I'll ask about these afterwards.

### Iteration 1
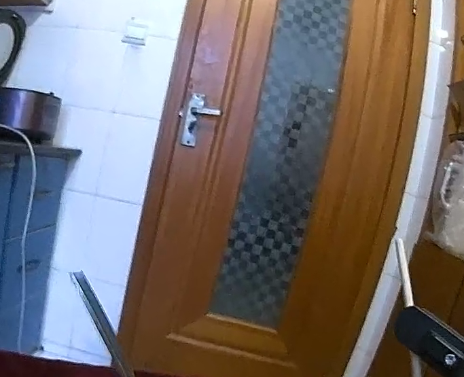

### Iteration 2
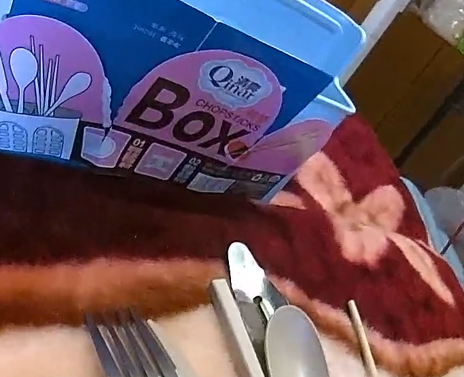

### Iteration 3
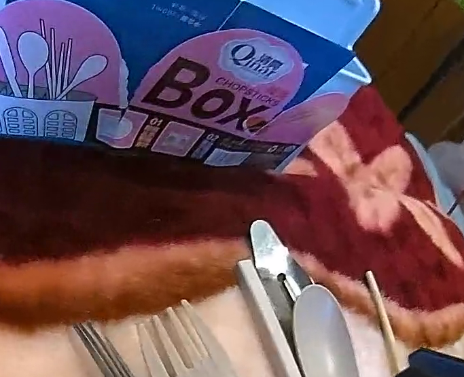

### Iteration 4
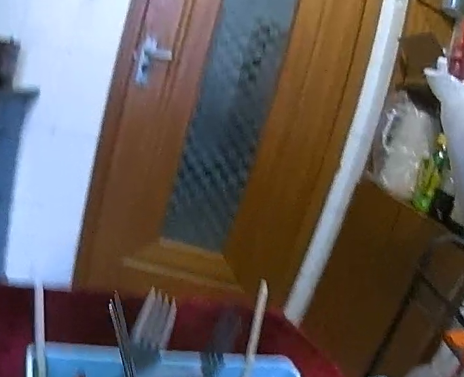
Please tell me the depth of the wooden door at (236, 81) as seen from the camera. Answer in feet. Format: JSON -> {"answer_ft": 4.8}
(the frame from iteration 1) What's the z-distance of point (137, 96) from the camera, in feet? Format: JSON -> {"answer_ft": 4.6}
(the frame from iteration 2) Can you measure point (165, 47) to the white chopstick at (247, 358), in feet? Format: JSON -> {"answer_ft": 0.4}
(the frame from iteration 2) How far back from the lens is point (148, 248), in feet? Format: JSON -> {"answer_ft": 0.5}
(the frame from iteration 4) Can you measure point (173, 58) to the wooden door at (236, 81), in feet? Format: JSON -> {"answer_ft": 0.7}
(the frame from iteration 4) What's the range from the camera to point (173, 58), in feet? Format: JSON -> {"answer_ft": 4.6}
